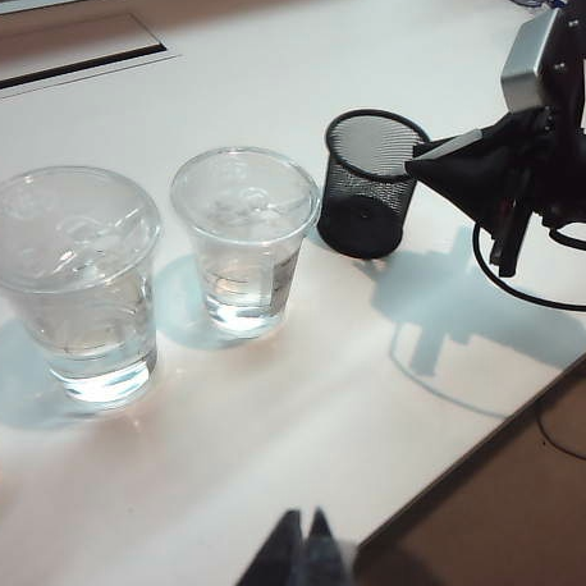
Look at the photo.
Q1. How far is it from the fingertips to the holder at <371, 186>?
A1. My estimate: 39.6 cm.

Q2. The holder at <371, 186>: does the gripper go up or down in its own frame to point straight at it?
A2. Go down.

